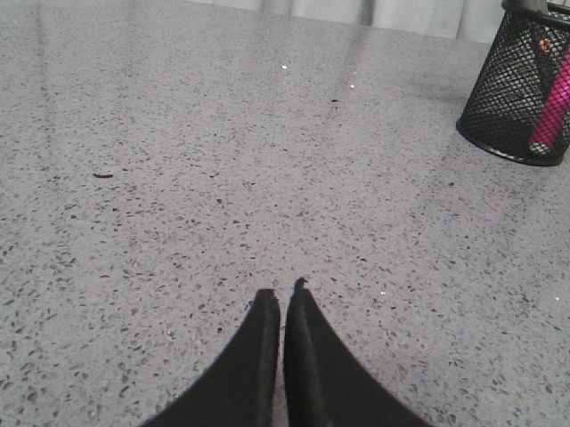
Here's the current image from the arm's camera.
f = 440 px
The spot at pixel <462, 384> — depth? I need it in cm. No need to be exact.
About 16 cm.
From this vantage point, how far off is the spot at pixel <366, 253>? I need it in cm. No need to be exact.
About 21 cm.
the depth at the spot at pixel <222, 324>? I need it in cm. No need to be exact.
About 16 cm.
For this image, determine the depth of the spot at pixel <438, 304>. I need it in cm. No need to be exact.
About 19 cm.
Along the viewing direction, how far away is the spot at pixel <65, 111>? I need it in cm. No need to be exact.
About 27 cm.
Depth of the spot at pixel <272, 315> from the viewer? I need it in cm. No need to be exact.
About 10 cm.
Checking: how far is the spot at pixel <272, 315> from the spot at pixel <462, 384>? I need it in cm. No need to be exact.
About 10 cm.
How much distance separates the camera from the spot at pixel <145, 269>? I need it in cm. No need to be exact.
About 18 cm.
